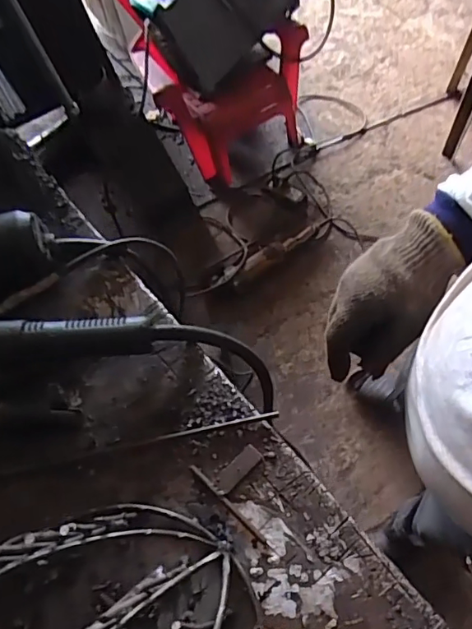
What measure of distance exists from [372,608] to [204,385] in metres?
0.227

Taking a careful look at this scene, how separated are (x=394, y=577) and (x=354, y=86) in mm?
1781

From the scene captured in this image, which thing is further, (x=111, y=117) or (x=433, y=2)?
(x=433, y=2)

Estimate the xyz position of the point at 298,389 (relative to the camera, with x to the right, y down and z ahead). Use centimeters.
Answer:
(17.3, 20.5, 135.1)

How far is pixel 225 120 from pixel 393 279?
1216 millimetres

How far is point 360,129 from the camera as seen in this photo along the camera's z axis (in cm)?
171.4

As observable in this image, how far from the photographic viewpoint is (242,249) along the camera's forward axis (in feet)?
5.062

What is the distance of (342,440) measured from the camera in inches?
50.47

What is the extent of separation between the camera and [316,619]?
0.355m

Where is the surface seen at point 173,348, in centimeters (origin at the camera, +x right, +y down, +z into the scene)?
(-5.2, 3.3, 47.9)

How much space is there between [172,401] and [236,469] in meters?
0.085

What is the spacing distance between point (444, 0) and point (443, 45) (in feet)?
0.766

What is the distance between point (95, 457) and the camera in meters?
0.445

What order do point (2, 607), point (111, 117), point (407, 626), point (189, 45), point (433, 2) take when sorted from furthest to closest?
point (433, 2)
point (111, 117)
point (189, 45)
point (2, 607)
point (407, 626)

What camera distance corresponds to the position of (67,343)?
1.480 feet

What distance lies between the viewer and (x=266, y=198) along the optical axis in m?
1.633

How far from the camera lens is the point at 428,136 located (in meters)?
1.675

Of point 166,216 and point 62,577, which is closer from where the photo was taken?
point 62,577

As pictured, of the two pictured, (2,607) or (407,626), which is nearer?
(407,626)

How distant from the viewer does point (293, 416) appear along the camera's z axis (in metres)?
1.324

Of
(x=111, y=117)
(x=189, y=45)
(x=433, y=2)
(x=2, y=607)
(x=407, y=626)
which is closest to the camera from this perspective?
(x=407, y=626)

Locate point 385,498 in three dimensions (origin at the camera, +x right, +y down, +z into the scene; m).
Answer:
(0.372, 0.461, 1.189)

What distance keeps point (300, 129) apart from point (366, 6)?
0.634 m
